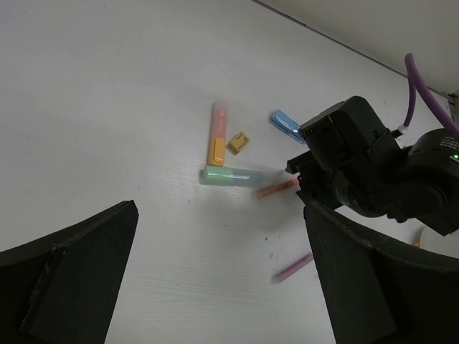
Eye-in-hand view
Along where the gripper points, the separation between its tips and the yellow-orange marker at (216, 158) is 8.3 inches.
Along where the gripper points, the separation between its tips and the pink marker at (284, 276) is 2.7 inches.
The TCP must translate sideways to align with the yellow-orange marker at (216, 158), by 0.7 inches left.
